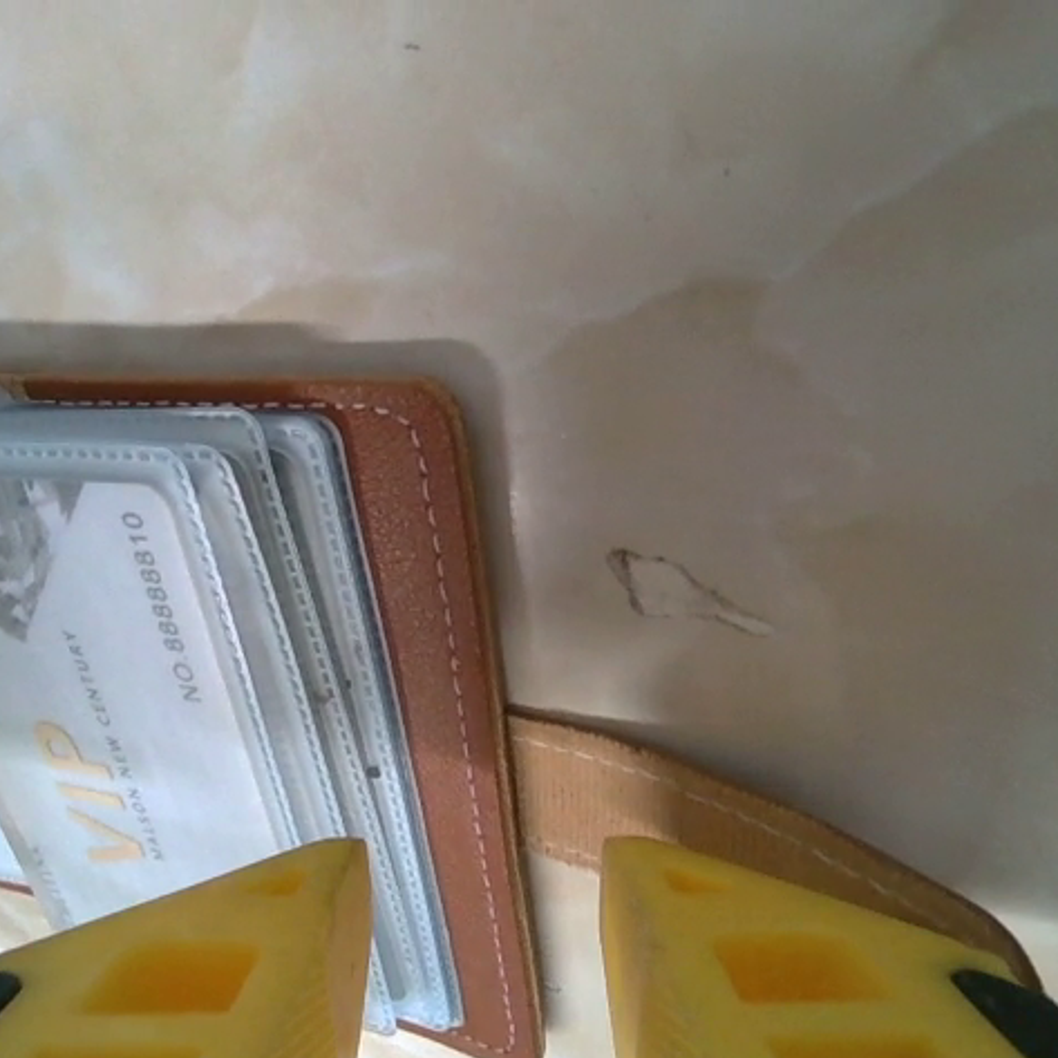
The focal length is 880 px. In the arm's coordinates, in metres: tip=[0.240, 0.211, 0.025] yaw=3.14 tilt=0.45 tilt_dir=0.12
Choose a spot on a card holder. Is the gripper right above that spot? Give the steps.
Card holder: pixel (423, 627)
Where the gripper would land: (538, 790)
Gap right in the picture ≈ -0.012 m
Gap up in the picture ≈ 0.022 m
Picture right, in the arm's axes = (cos(yaw), sin(yaw)) = (cos(3.14), sin(3.14)) = (-1.000, 0.002)
Picture up, in the arm's axes = (-sin(yaw), cos(yaw)) = (-0.002, -1.000)
Move = gap right × picture right + gap up × picture up = -0.012 × (-1.000, 0.002) + 0.022 × (-0.002, -1.000) = (0.012, -0.022) m
New position = tip + move = (0.240, 0.211) + (0.012, -0.022) = (0.252, 0.189) m
Distance to move = √(0.012² + (-0.022)²) = 0.025 m
Lined up (within 0.02 m)? 0.025 ≥ 0.02, so no
